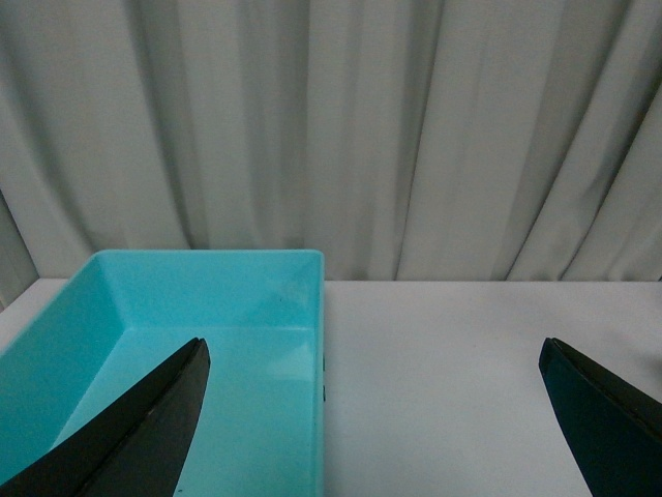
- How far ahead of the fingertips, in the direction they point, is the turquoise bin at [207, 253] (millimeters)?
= 298
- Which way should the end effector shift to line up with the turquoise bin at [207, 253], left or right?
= left
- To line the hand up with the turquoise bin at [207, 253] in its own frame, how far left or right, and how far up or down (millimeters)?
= left 138, down 146
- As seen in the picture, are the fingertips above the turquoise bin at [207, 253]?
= no
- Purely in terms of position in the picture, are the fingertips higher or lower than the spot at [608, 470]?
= higher
